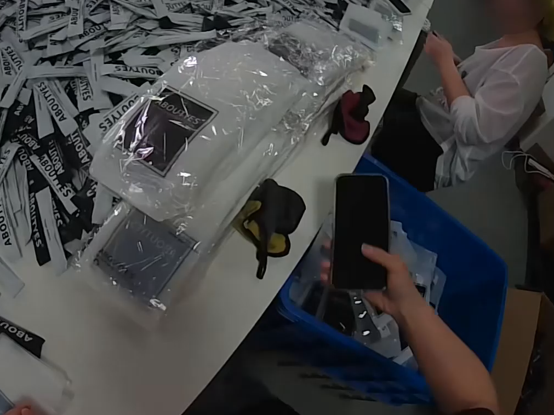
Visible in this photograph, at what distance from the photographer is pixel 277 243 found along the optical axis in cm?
46.9

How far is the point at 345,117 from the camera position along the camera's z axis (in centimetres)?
61.8

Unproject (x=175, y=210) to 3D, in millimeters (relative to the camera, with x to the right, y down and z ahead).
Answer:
(-103, 4, 333)

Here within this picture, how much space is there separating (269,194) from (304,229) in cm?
8.8

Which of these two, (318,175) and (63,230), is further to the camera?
(318,175)

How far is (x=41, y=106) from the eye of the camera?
0.387 metres

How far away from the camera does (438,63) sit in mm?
765

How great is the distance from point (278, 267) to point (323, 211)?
0.127m

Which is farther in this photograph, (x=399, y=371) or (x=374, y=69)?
(x=374, y=69)

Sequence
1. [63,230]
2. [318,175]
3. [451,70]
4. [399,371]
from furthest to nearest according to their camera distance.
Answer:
[451,70]
[399,371]
[318,175]
[63,230]

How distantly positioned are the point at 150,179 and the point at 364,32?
0.718 metres

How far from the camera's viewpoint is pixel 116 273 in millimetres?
353

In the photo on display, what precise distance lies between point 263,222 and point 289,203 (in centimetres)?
7.0

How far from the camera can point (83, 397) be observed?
1.002 feet

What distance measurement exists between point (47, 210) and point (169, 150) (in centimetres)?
19.4

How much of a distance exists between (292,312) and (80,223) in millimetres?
374

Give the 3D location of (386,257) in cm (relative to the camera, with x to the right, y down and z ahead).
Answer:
(14.0, 6.6, 41.0)

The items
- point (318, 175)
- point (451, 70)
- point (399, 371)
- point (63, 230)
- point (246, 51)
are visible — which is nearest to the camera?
point (63, 230)

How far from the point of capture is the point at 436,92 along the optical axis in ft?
2.794

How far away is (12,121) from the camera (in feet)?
1.253

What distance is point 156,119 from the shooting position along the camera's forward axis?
0.360 metres

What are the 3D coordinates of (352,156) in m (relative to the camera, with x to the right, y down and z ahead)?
(0.144, -0.092, 0.619)
